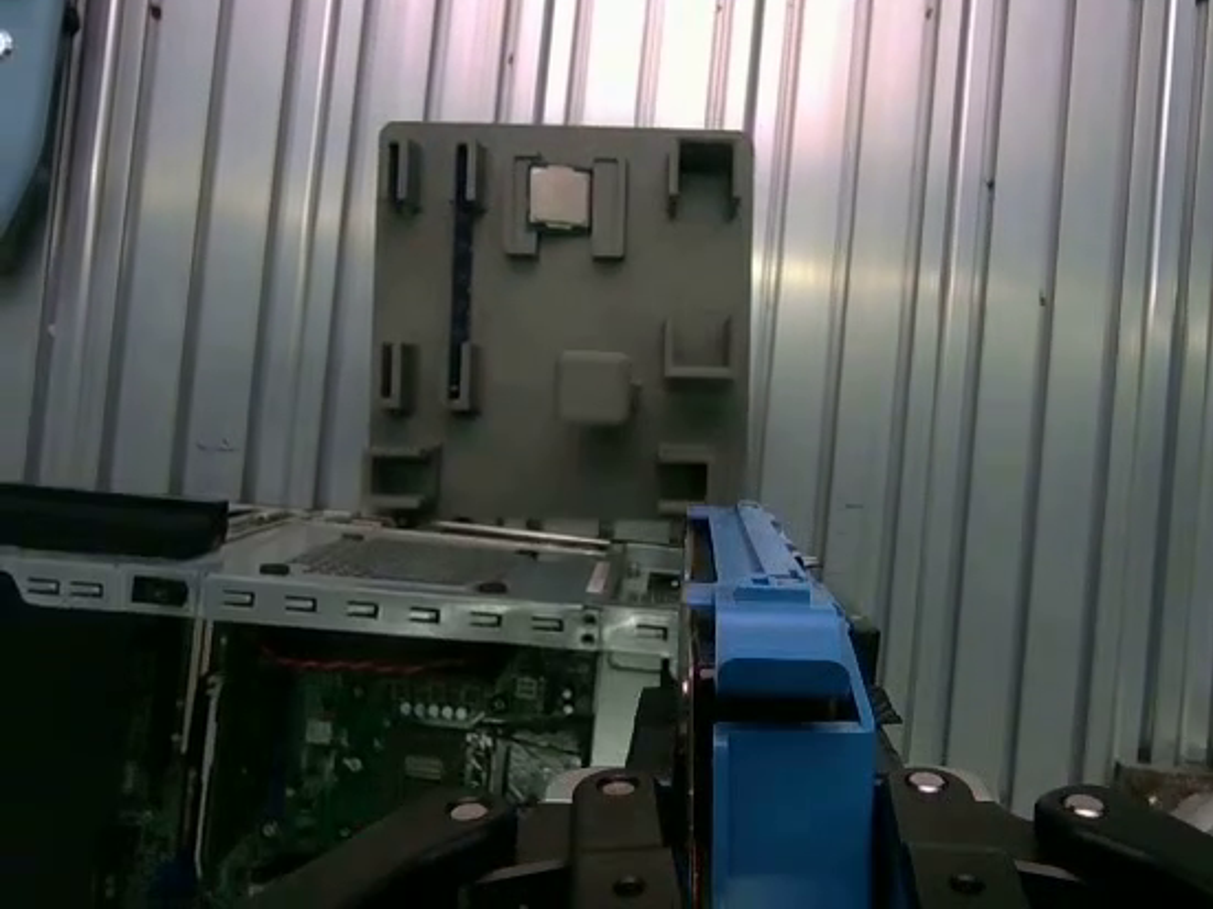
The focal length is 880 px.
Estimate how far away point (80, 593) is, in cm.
30.6
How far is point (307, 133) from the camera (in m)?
0.489
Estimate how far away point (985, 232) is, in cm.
50.7
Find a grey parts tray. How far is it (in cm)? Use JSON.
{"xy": [496, 324], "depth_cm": 48.0}
